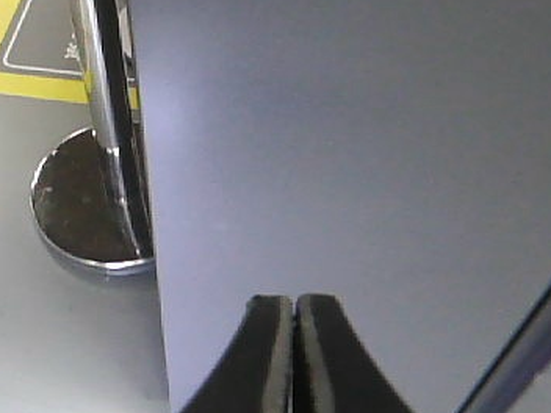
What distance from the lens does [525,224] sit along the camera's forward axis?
64.1cm

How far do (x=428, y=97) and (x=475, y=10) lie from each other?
8.1cm

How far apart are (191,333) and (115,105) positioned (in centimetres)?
42.2

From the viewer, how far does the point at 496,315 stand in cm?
77.3

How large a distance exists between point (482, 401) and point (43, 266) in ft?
2.37

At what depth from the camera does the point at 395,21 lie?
1.540 feet

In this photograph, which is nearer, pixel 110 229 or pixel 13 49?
pixel 110 229

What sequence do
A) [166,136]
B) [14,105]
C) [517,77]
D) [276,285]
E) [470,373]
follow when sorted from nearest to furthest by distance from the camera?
[517,77] → [166,136] → [276,285] → [470,373] → [14,105]

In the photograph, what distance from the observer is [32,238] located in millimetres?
1330

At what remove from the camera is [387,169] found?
1.942 feet

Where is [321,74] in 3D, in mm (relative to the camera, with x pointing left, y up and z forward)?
(-31, 87, 512)

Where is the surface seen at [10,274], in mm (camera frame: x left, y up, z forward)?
(429, -110, 1294)

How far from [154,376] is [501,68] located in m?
0.85

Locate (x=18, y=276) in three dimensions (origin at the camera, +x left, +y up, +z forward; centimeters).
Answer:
(41.6, -11.3, 129.2)

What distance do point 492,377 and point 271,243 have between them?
415 mm

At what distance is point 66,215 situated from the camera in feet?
4.31

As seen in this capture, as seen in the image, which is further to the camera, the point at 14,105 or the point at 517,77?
the point at 14,105

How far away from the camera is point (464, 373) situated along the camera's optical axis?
35.37 inches

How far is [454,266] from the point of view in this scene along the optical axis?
703 mm

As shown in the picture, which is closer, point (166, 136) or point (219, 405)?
point (219, 405)

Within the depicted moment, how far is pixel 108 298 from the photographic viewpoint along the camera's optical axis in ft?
4.17

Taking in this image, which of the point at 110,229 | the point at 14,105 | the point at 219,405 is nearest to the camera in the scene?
the point at 219,405

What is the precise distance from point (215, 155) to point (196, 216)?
0.09 metres
